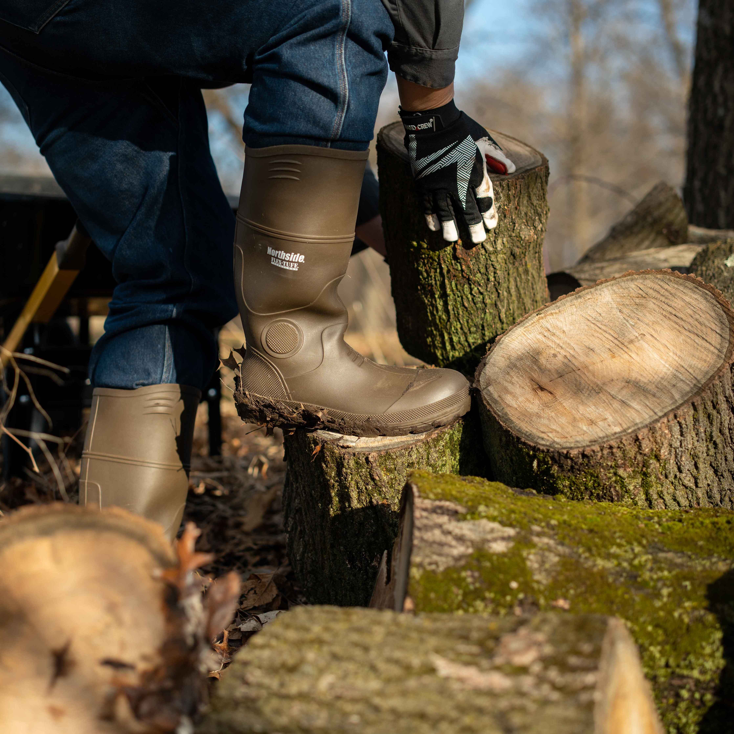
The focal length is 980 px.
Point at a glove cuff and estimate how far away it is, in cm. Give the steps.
Location: (429, 119)
Edge pixels: (403, 124), (460, 113)
Size in pixels = sqrt((460 - 403)^2 + (124 - 113)^2) = 58 px
Physical size ≈ 7.8 cm
Distance = focal length * physical size / size in pixels = 980 * 7.8 / 58 = 131.8 cm
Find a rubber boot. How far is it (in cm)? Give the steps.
Location: (313, 308)
Edge pixels: (260, 150), (362, 434)
Size in pixels = sqrt((362 - 260)^2 + (434 - 150)^2) = 302 px
Physical size ≈ 38.9 cm
Distance = focal length * physical size / size in pixels = 980 * 38.9 / 302 = 126.2 cm
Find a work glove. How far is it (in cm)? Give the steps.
Location: (454, 169)
Edge pixels: (434, 110), (478, 242)
Size in pixels = sqrt((478 - 434)^2 + (242 - 110)^2) = 139 px
Physical size ≈ 19.0 cm
Distance = focal length * physical size / size in pixels = 980 * 19.0 / 139 = 134.0 cm
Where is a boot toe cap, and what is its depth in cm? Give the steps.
Location: (431, 389)
Edge pixels: (390, 406), (465, 377)
Size in pixels = sqrt((465 - 390)^2 + (406 - 377)^2) = 80 px
Physical size ≈ 10.5 cm
Distance = focal length * physical size / size in pixels = 980 * 10.5 / 80 = 128.6 cm
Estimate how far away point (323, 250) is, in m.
1.23
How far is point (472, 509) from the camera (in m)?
1.02
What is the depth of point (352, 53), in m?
1.16
